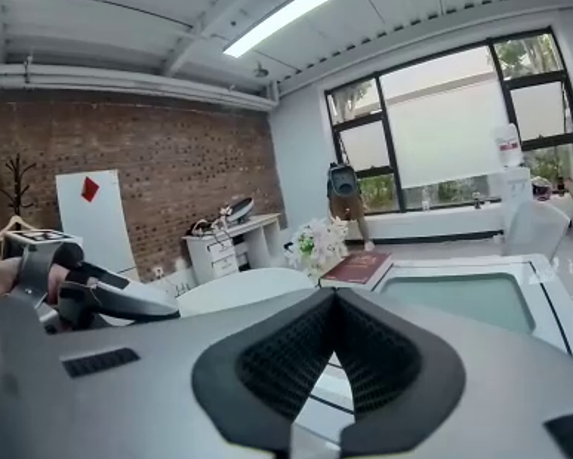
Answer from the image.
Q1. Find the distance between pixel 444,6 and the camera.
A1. 1347 mm from the camera.

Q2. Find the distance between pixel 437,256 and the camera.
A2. 2232 mm from the camera.

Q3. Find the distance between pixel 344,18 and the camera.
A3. 1802 mm from the camera.

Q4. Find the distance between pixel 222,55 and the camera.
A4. 2437 mm from the camera.

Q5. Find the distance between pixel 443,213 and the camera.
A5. 2387 mm from the camera.

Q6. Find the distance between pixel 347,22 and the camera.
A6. 1884 mm from the camera.

